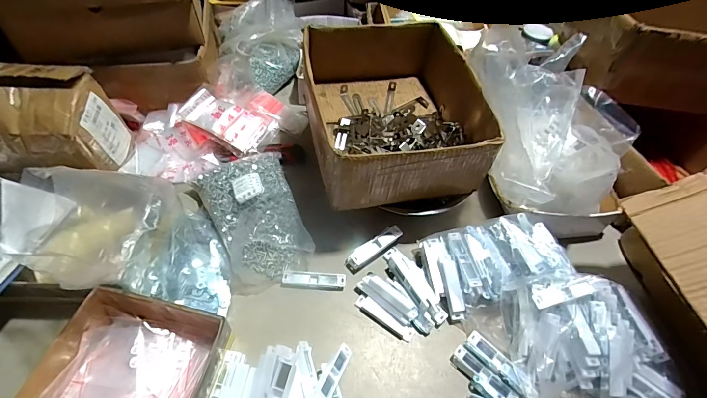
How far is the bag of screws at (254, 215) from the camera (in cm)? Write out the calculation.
Edge pixels: (233, 160), (280, 283)
Real size ≈ 20.9 cm
Size in the image = √((280 - 233)² + (283 - 160)²) = 132 px
Focal length ≈ 370 px
Depth = focal length · real size / size in the image = 370 · 20.9 / 132 = 58.6 cm
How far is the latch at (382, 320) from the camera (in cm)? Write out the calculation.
Edge pixels: (357, 298), (412, 338)
Real size ≈ 9.8 cm
Size in the image = √((412 - 357)² + (338 - 298)²) = 68 px
Depth = focal length · real size / size in the image = 370 · 9.8 / 68 = 53.3 cm
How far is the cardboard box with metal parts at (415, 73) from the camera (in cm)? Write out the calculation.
Edge pixels: (308, 121), (498, 122)
Real size ≈ 31.4 cm
Size in the image = √((498 - 308)² + (122 - 121)²) = 190 px
Depth = focal length · real size / size in the image = 370 · 31.4 / 190 = 61.1 cm
